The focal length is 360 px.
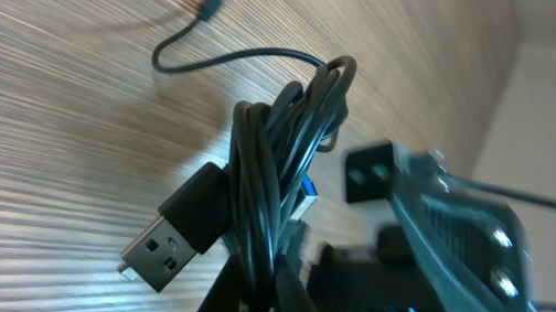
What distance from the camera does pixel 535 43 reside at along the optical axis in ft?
2.67

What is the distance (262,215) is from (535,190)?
2.861ft

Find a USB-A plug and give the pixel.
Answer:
(170, 246)

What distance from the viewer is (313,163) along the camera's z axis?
37.0cm

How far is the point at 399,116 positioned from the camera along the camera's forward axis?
48.2 centimetres

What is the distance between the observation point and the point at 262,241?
0.289 feet

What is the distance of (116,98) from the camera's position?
0.669 feet

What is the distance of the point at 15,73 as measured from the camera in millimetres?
165

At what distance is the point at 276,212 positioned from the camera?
0.311ft

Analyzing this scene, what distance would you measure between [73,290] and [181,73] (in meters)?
0.15

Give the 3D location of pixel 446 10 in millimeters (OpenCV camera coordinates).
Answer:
(232, -201, 496)

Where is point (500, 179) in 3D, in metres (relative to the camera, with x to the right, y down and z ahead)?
(0.492, 0.051, 0.812)

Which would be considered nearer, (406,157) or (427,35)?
(406,157)

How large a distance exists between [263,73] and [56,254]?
0.19 m

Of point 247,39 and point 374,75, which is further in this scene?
point 374,75

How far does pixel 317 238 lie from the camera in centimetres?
41.6

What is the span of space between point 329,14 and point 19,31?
0.793 ft

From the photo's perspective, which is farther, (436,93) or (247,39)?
(436,93)
